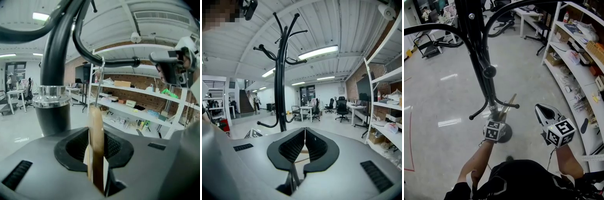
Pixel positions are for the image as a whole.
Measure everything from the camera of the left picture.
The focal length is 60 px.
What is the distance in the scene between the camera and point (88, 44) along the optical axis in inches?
81.32

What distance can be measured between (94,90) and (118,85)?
1.441 m

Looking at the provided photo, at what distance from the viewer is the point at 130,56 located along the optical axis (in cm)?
127.0

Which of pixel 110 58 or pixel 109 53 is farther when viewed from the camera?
pixel 110 58

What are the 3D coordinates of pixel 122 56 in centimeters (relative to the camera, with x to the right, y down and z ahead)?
(62.5, -117.3, 134.6)

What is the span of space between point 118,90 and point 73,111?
5.560ft

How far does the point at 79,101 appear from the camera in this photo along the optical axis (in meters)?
2.857

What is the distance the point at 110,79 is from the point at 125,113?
1093 mm

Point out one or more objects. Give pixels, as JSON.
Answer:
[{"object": "wooden hanger", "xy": [96, 121]}]

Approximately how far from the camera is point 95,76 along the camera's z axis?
5.461 ft

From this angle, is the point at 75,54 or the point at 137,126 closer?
the point at 137,126

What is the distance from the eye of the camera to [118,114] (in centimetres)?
178.3

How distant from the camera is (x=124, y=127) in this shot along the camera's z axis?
1253 mm

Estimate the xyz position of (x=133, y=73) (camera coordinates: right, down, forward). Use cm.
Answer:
(89.8, -69.8, 140.6)

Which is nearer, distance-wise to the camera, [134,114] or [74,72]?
[134,114]

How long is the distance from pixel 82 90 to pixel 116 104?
70.10 inches

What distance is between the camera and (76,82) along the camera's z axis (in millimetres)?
2377

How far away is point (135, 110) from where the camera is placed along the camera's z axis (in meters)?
1.109
